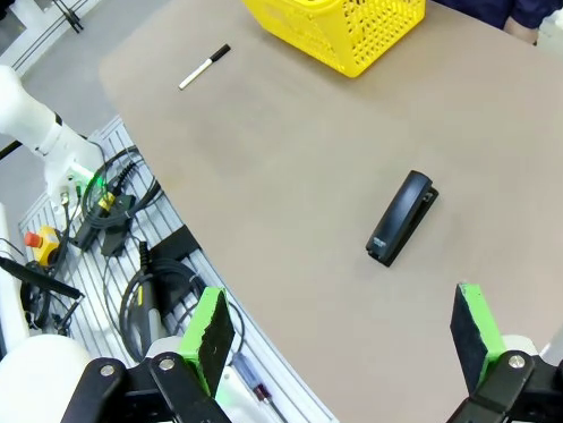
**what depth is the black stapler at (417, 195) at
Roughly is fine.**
48 centimeters

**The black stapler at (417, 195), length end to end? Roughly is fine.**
11 centimeters

